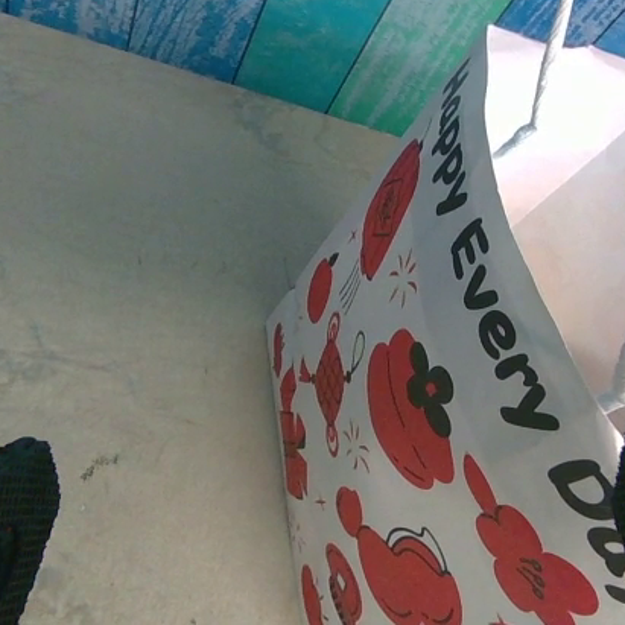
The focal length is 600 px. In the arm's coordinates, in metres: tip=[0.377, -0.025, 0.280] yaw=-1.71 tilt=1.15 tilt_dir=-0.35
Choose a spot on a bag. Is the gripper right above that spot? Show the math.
Bag: at (452, 446)
Going straight down, the gripper lands at: (111, 617)
Offset right in the image: about 0.072 m
Offset up in the image: about 0.034 m
Image right, in the arm's axes = (cos(yaw), sin(yaw)) = (cos(-1.71), sin(-1.71)) = (-0.139, -0.990)
Image up, in the arm's axes = (-sin(yaw), cos(yaw)) = (0.990, -0.139)
Move = offset right * image right + offset up * image up = 0.072 * (-0.139, -0.990) + 0.034 * (0.990, -0.139) = (0.024, -0.076) m
Goal = tip + move = (0.377, -0.025) + (0.024, -0.076) = (0.401, -0.101) m
Distance to move = sqrt(0.024^2 + (-0.076)^2) = 0.080 m
Lined up (within 0.02 m)? 0.080 >= 0.02, so no
